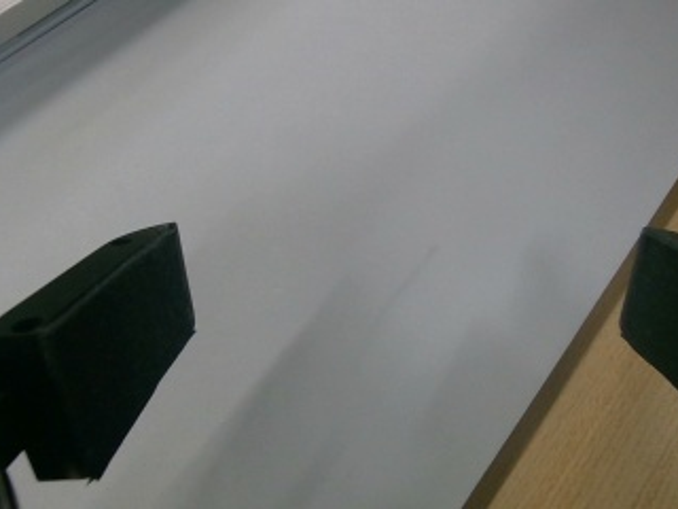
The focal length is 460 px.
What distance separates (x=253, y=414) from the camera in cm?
12.1

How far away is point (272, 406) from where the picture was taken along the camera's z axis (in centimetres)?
12.1

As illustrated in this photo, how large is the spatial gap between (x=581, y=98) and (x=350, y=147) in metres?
0.08

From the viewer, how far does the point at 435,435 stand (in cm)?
11.1

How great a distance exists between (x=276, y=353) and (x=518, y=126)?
108mm

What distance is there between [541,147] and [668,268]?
82mm

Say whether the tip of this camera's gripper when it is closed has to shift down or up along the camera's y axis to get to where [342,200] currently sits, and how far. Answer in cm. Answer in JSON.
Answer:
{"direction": "up", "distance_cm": 1.9}

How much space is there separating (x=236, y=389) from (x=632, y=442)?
104 millimetres

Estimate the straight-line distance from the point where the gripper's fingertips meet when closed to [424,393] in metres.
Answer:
0.03

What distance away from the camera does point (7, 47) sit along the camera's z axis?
8.26 inches

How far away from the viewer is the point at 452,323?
0.407ft

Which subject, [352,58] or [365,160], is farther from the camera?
[352,58]

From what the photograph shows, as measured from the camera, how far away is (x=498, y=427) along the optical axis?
110 mm

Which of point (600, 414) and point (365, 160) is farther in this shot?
point (365, 160)

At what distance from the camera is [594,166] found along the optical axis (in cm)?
14.1

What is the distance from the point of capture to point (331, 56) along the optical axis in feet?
0.60

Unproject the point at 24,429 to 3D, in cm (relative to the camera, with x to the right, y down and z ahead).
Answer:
(-4.2, 2.3, 6.4)

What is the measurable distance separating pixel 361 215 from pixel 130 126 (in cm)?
10.1

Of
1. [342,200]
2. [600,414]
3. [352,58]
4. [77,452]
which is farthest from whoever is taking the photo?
[352,58]

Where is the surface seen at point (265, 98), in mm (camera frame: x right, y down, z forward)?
(-27, -59, 178)

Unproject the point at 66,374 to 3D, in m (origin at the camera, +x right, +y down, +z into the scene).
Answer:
(-0.036, 0.016, 0.064)

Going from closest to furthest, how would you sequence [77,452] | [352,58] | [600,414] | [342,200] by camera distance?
[77,452], [600,414], [342,200], [352,58]

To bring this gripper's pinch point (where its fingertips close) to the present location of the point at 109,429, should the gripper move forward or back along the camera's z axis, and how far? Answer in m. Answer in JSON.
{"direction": "back", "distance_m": 0.038}

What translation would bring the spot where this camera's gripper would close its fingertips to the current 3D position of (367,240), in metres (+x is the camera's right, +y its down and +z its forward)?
(-0.010, -0.006, 0.030)

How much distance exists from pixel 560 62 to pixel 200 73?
0.461 feet

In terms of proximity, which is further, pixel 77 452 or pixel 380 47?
pixel 380 47

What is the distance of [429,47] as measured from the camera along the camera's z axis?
0.18 meters
